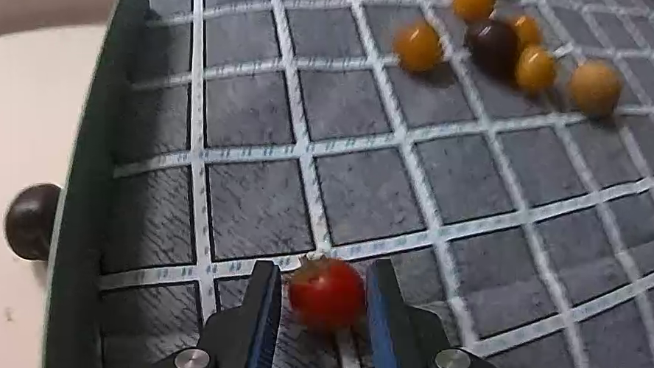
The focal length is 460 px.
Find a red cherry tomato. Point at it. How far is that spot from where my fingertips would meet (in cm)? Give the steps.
Where the fingertips would meet: at (323, 275), depth ≈ 13.1 cm
Red cherry tomato: at (327, 293), depth ≈ 11.9 cm
Ahead = object depth - fingertip depth = 11.9 - 13.1 = -1.2 cm
Right of the fingertips ≈ 0.1 cm
Down from the fingertips ≈ 0.2 cm
Total distance = √(ahead² + right² + down²) = √((-1.2)² + 0.1² + 0.2²) = 1.2 cm
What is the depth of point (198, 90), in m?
0.179
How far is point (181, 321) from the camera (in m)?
0.128
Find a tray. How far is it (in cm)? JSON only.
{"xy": [91, 125], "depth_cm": 13.2}
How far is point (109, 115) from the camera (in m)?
0.151
